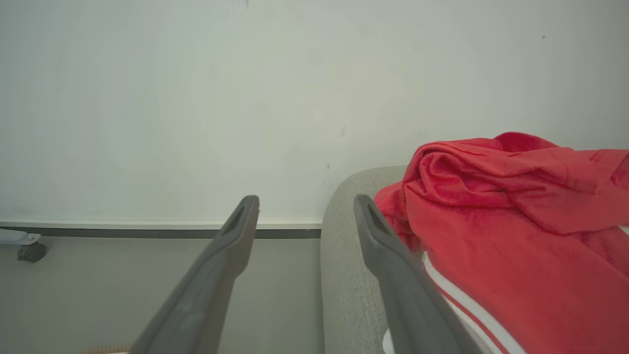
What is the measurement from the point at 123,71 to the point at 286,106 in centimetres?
33.7

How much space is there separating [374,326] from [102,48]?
2.184ft

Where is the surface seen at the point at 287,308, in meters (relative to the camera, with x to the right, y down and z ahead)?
(-0.065, 0.270, 0.563)

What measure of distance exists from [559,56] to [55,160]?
1.170 meters

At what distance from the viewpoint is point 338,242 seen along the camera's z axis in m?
0.353

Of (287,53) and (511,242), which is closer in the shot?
(511,242)

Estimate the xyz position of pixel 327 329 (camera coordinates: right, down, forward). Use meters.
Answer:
(0.017, 0.185, 0.324)

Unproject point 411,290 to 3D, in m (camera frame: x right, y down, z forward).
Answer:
(0.027, 0.027, 0.066)

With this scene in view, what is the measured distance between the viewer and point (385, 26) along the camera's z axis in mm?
416

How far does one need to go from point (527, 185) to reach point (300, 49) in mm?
419

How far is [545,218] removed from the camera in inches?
7.02

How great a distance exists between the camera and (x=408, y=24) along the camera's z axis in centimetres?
41.3

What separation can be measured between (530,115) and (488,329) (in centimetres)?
55.6

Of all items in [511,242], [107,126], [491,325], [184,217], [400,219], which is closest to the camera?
[491,325]

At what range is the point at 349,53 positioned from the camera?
0.442 meters

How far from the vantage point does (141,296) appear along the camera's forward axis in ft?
1.909

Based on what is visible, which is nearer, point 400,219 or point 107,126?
point 400,219

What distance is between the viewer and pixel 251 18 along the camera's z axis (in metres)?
0.413

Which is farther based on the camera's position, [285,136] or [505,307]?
[285,136]

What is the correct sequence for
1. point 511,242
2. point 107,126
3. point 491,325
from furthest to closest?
1. point 107,126
2. point 511,242
3. point 491,325

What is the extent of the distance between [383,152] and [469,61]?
0.238m

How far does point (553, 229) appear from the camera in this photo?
6.93 inches

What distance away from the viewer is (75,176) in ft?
1.975
